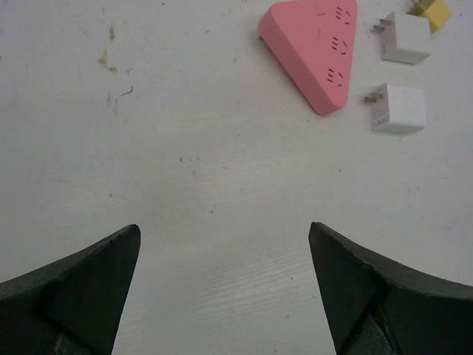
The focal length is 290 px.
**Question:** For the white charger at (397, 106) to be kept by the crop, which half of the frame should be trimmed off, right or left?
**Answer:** Left.

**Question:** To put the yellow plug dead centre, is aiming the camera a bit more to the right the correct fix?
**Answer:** Yes.

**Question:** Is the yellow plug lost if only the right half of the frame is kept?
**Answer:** No.

